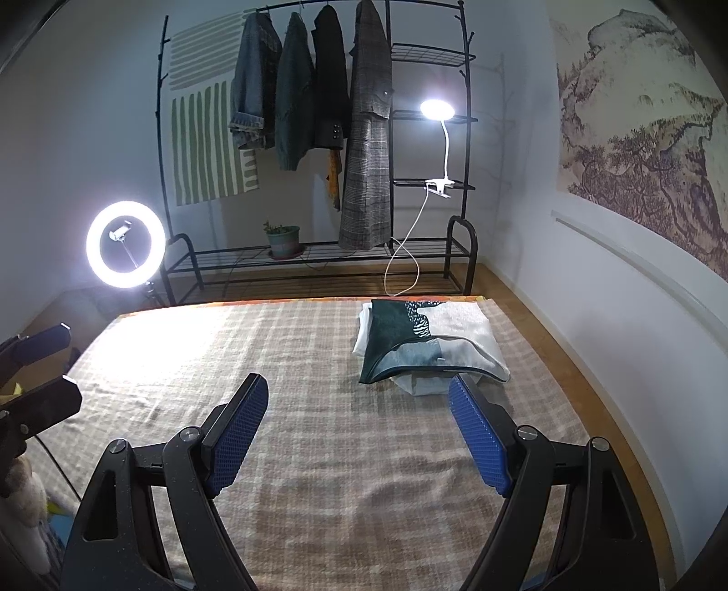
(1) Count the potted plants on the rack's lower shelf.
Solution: One potted plant
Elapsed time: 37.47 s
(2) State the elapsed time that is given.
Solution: The elapsed time is 37.47 s.
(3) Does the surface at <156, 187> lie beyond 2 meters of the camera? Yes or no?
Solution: No.
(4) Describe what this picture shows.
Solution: Two black grippers with blue pads reach over a table covered in a checked cloth, with folded fabric on it, a ring light to the left, and a black metal rack of hanging clothes behind.
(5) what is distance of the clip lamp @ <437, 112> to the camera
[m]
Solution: 0.730 meters.
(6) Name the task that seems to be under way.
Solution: Folding cloth or clothes
